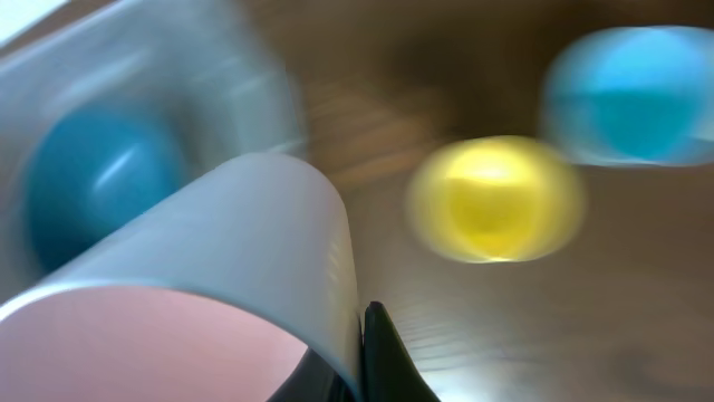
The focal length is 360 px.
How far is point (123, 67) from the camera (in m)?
0.41
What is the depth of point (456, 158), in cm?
22.3
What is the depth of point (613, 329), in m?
0.26
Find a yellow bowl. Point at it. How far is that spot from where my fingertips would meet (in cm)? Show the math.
Where the fingertips would meet: at (352, 332), depth ≈ 9.5 cm
Yellow bowl: at (497, 200), depth ≈ 22.6 cm
Ahead = object depth − fingertip depth = 22.6 − 9.5 = 13.1 cm
Right of the fingertips ≈ 9.0 cm
Down from the fingertips ≈ -3.4 cm
Distance = √(ahead² + right² + down²) = √(13.1² + 9.0² + (-3.4)²) = 16.3 cm
